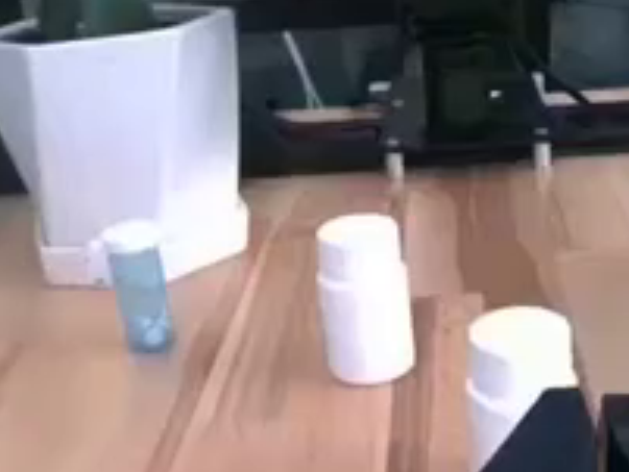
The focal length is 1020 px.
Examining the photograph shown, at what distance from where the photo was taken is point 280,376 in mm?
495

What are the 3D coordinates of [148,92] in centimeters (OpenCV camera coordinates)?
(-8.7, -7.9, 58.3)

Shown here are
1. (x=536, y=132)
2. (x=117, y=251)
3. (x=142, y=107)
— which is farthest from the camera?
(x=536, y=132)

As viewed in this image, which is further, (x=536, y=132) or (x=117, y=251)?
(x=536, y=132)

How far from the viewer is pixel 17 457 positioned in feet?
1.513

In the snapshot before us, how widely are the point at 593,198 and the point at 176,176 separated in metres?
0.269

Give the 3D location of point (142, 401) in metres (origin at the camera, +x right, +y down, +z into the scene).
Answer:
(-0.077, 0.077, 0.492)

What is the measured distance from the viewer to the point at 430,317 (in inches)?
20.96

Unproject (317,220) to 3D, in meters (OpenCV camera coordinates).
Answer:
(0.005, -0.010, 0.682)

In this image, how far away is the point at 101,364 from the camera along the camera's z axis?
0.531 meters

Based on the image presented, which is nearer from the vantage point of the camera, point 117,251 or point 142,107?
point 117,251

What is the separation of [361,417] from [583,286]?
0.532 ft

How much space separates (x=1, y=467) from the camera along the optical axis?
455 millimetres

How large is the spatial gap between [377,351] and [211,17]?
0.242 metres

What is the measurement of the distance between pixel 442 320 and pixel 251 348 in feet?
0.322

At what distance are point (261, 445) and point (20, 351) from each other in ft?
0.574

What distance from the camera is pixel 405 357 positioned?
47.8cm

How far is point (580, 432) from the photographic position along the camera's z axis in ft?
0.296

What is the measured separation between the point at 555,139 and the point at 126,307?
0.377 m

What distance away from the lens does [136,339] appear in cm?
53.7

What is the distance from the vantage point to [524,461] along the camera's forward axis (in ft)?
0.280

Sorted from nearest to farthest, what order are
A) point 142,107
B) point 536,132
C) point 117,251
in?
point 117,251 < point 142,107 < point 536,132
